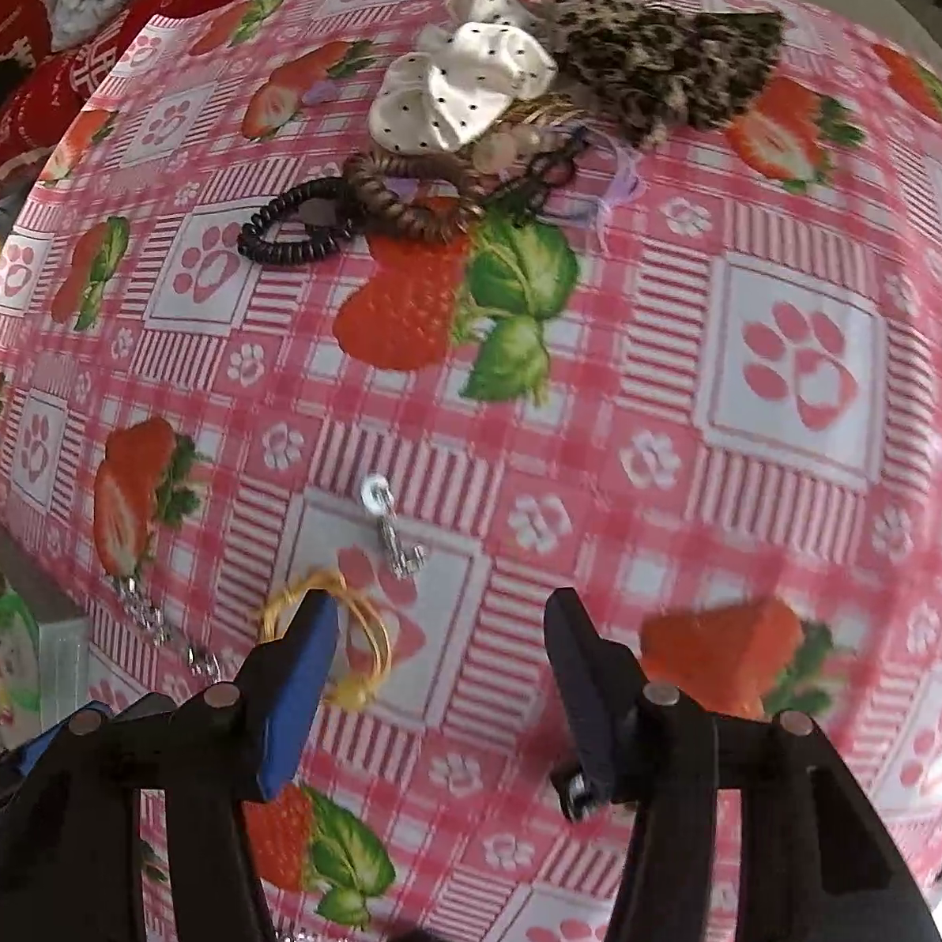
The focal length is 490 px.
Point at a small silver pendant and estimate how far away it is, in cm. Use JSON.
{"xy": [393, 533], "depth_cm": 16.4}
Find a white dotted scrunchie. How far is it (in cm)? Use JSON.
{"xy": [468, 91], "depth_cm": 14.1}
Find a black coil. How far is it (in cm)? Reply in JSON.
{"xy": [302, 225], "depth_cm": 18.4}
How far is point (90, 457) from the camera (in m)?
0.215
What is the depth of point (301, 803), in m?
0.166
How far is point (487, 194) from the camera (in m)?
0.160
